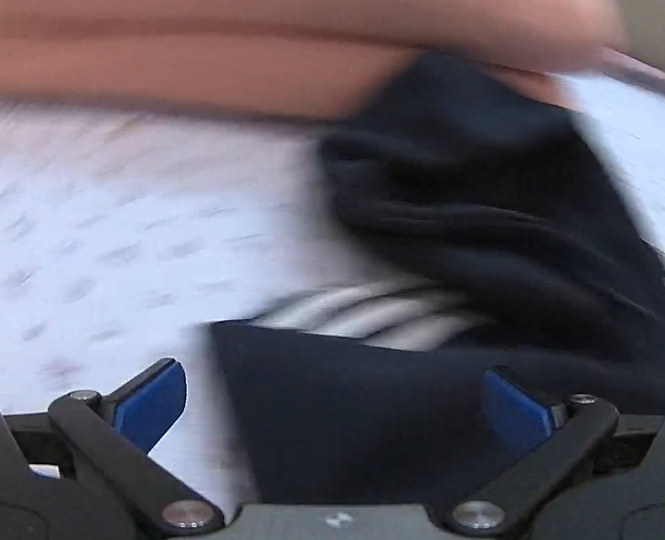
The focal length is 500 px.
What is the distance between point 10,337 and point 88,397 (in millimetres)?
168

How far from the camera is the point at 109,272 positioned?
26.2 centimetres

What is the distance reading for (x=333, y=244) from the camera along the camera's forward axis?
1.055ft

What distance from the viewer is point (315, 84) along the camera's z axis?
0.39 m

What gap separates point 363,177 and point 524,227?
0.320 ft

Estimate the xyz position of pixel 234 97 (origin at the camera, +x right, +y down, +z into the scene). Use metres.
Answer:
(-0.081, -0.141, 0.385)

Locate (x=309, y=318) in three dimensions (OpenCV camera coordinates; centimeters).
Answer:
(-1.2, 2.6, 26.3)

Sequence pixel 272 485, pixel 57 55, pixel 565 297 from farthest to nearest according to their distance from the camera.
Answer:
pixel 57 55, pixel 565 297, pixel 272 485

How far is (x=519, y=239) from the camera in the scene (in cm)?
27.2

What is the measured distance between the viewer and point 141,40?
0.34 metres

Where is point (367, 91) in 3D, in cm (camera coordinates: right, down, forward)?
(2.9, -15.0, 40.1)

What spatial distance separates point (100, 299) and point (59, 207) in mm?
84

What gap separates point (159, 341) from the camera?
0.24m

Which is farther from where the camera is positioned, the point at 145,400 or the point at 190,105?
the point at 190,105

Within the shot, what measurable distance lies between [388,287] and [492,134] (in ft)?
0.44

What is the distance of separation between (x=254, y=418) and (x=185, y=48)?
0.29m

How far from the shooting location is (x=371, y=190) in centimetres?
28.7

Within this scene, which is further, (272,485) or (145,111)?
(145,111)

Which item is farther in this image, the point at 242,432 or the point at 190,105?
the point at 190,105

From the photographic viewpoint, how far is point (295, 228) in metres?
0.33

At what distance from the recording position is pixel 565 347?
26.6cm

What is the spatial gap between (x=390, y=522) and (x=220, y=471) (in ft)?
0.53

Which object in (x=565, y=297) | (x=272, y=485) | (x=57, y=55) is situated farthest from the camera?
(x=57, y=55)
